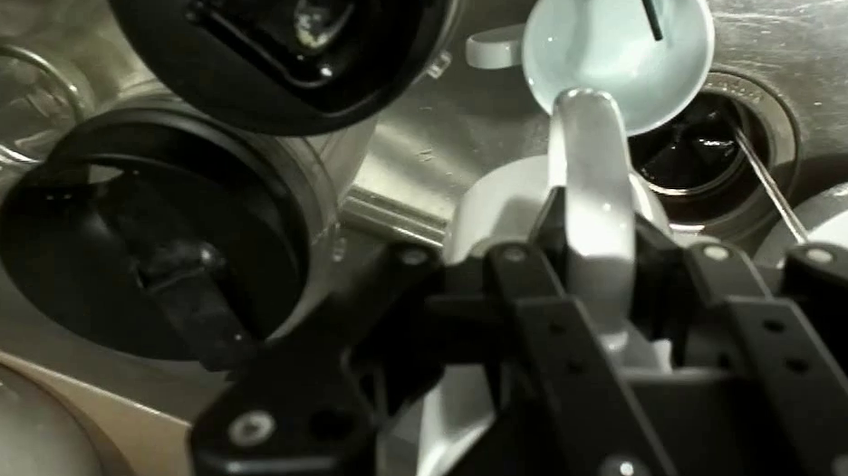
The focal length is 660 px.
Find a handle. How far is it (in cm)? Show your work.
Pixel: (494, 44)
Endpoints: (466, 54), (520, 44)
Apparent size = √((520 − 466)² + (54 − 44)²) = 55 px
True size ≈ 2.8 cm
Depth = focal length × true size ÷ apparent size = 660 × 2.8 ÷ 55 = 33.6 cm
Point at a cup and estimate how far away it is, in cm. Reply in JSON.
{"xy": [583, 44], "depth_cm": 36.9}
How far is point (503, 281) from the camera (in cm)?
11.3
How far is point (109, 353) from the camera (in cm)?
28.0
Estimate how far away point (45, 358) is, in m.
0.27
